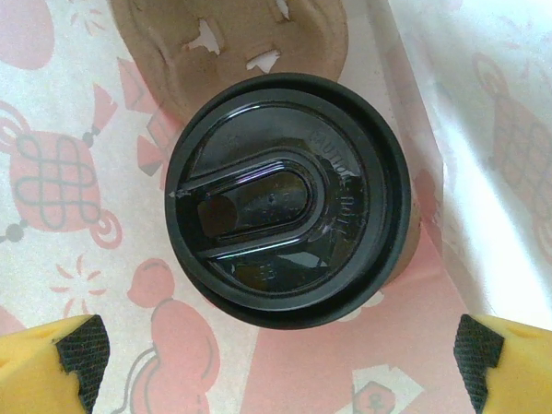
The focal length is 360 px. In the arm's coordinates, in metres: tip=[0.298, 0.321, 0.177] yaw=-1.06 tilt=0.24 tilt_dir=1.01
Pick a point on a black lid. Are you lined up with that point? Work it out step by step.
Black lid: pixel (289, 193)
Where the gripper would land: (291, 281)
Gap right in the image ≈ -0.001 m
Gap up in the image ≈ 0.028 m
Image right, in the arm's axes = (cos(yaw), sin(yaw)) = (cos(-1.06), sin(-1.06)) = (0.489, -0.872)
Image up, in the arm's axes = (-sin(yaw), cos(yaw)) = (0.872, 0.489)
Move = gap right * image right + gap up * image up = -0.001 * (0.489, -0.872) + 0.028 * (0.872, 0.489) = (0.024, 0.015) m
Target = tip + move = (0.298, 0.321) + (0.024, 0.015) = (0.322, 0.336) m
Length of the move = sqrt(0.024^2 + 0.015^2) = 0.028 m
Lined up (within 0.02 m)? 0.028 >= 0.02, so no
